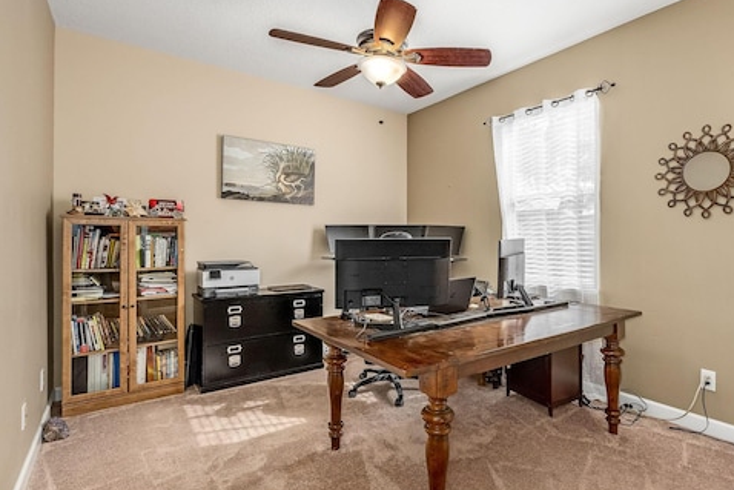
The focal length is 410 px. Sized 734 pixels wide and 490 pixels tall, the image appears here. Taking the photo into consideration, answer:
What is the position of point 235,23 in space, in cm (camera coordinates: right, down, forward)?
(-92, -159, 310)

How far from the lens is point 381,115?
481 cm

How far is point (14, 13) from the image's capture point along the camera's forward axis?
2135 mm

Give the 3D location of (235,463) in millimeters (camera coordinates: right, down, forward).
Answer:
(-685, 1170, 2303)

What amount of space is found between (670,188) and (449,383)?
2.11 metres

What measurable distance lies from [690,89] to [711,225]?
0.87 meters

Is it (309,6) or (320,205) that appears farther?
(320,205)

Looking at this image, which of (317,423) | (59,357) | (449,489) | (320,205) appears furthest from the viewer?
(320,205)

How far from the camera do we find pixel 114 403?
3.14 metres

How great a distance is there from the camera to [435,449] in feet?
5.30

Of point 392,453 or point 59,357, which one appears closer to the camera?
point 392,453

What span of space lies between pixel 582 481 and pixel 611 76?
268 cm

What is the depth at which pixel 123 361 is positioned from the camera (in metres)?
3.18

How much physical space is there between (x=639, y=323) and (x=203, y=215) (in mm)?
3628

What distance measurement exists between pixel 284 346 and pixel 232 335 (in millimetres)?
459

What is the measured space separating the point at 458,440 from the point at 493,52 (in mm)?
2928

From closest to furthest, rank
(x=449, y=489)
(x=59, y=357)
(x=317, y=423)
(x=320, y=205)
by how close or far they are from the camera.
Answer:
(x=449, y=489) → (x=317, y=423) → (x=59, y=357) → (x=320, y=205)

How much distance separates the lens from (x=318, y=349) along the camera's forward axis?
12.8ft

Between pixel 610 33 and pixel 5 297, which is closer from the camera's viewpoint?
pixel 5 297

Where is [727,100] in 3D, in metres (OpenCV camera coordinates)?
(2.16, -0.87, 2.25)

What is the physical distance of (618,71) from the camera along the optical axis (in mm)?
2799

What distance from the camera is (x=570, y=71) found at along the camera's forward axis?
3.13 metres

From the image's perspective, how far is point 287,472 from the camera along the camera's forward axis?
85.6 inches
